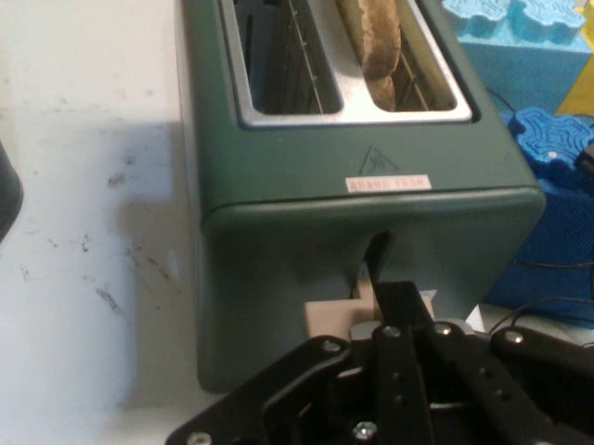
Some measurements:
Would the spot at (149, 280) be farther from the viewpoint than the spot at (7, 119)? No
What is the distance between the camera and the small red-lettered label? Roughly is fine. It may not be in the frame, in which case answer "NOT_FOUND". Around 7 inches
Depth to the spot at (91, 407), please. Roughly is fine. Around 11 inches
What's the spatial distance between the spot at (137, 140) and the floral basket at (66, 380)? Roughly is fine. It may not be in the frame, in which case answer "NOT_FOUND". NOT_FOUND
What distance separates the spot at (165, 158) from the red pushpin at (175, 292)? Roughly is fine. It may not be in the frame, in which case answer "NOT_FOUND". NOT_FOUND
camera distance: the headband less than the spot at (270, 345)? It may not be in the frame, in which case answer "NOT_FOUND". NOT_FOUND
